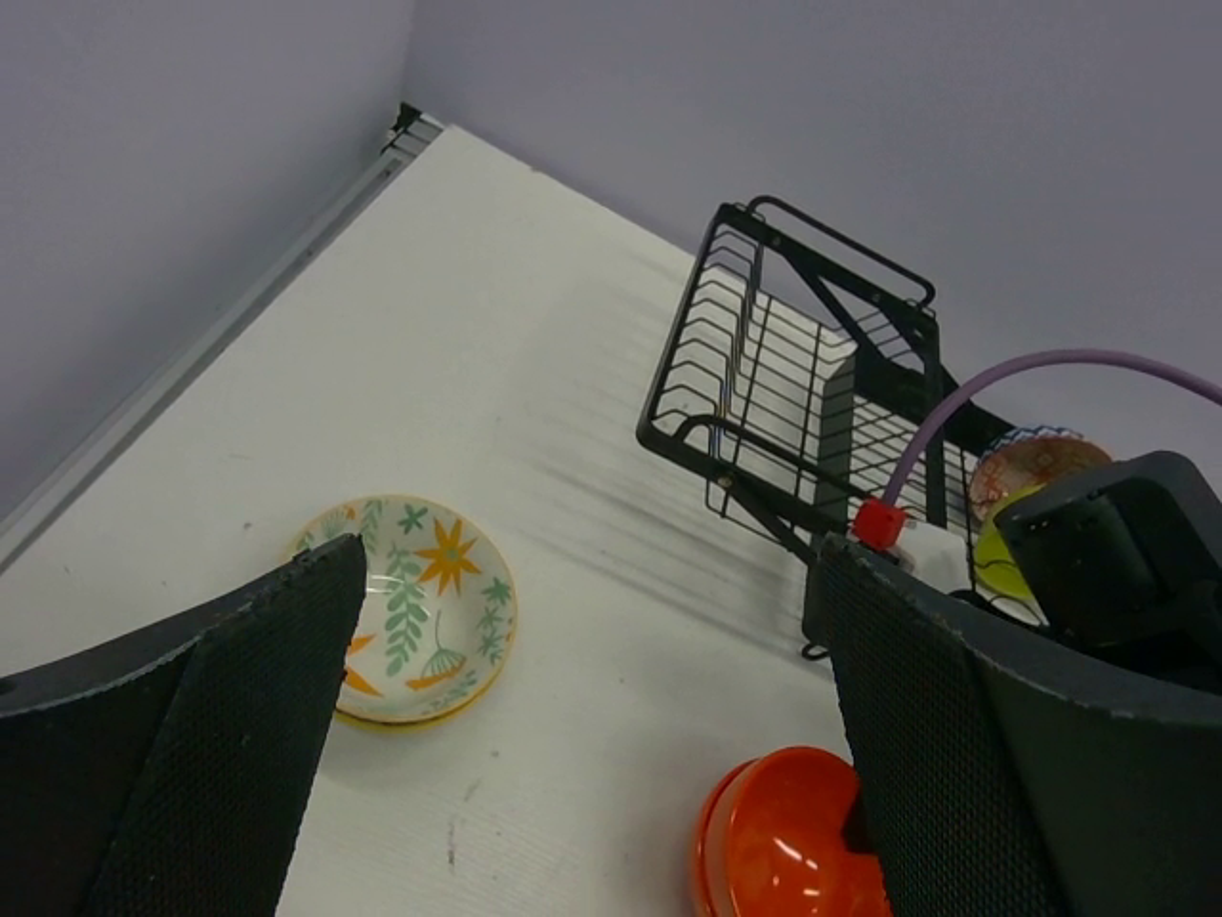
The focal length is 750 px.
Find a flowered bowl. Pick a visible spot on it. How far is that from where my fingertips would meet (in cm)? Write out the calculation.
Where the fingertips would meet: at (582, 588), depth ≈ 14.8 cm
Flowered bowl: at (430, 644), depth ≈ 40.9 cm
Ahead = object depth - fingertip depth = 40.9 - 14.8 = 26.1 cm
Right of the fingertips ≈ -9.8 cm
Down from the fingertips ≈ 7.4 cm
Distance = √(ahead² + right² + down²) = √(26.1² + (-9.8)² + 7.4²) = 28.8 cm
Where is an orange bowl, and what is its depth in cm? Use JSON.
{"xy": [778, 860], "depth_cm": 40.3}
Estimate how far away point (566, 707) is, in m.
0.441
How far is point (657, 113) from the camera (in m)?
0.664
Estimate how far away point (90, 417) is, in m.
0.452
